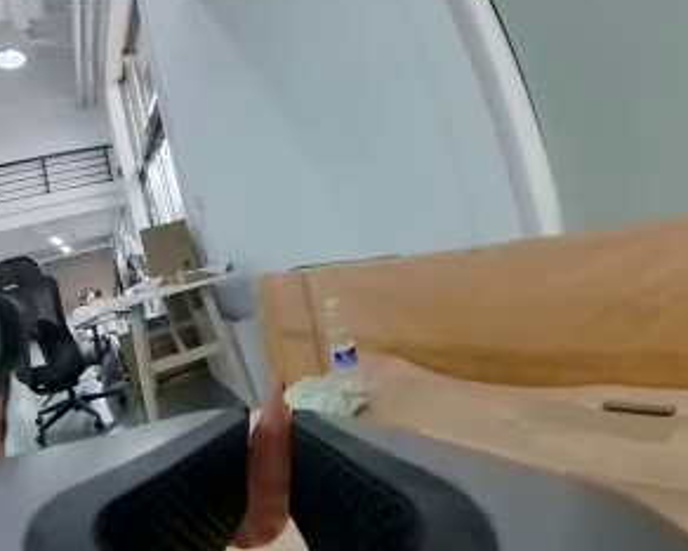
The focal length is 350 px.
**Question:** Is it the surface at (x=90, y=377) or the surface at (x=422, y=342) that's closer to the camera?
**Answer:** surface at (x=422, y=342)

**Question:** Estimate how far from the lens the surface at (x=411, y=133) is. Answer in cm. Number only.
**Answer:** 84.2

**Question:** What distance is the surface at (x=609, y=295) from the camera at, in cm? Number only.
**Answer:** 56.5

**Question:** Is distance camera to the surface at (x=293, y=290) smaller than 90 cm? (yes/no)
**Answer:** No.

